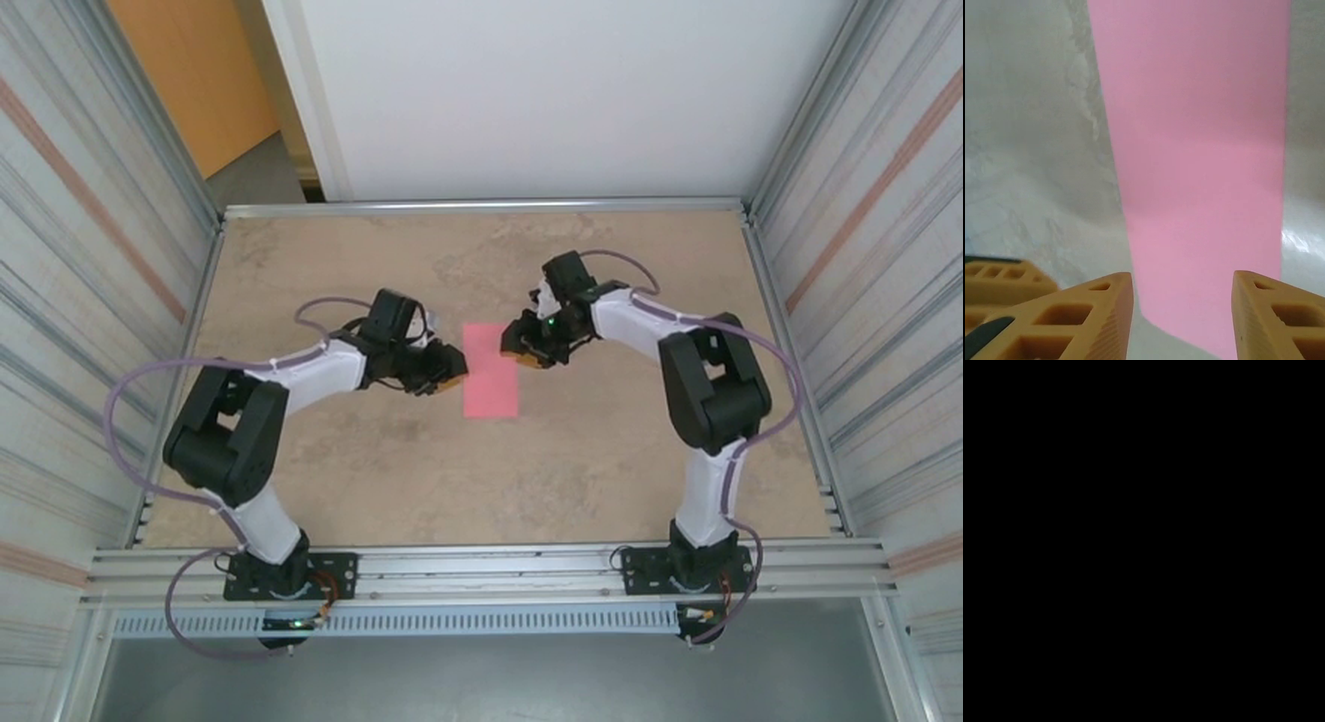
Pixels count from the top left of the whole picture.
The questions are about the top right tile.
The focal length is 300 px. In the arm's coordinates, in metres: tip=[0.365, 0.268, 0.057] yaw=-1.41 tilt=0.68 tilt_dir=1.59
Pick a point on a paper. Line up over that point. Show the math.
Paper: pixel (1198, 150)
Where the gripper would land: (1252, 225)
Gap right in the image ≈ -0.029 m
Gap up in the image ≈ 0.029 m
Image right, in the arm's axes = (cos(yaw), sin(yaw)) = (cos(-1.41), sin(-1.41)) = (0.160, -0.987)
Image up, in the arm's axes = (-sin(yaw), cos(yaw)) = (0.987, 0.160)
Move = gap right × image right + gap up × image up = -0.029 × (0.160, -0.987) + 0.029 × (0.987, 0.160) = (0.024, 0.033) m
Target = tip + move = (0.365, 0.268) + (0.024, 0.033) = (0.389, 0.301) m
Distance to move = √(0.024² + 0.033²) = 0.041 m
Already lined up (within 0.02 m)? 0.041 ≥ 0.02, so no
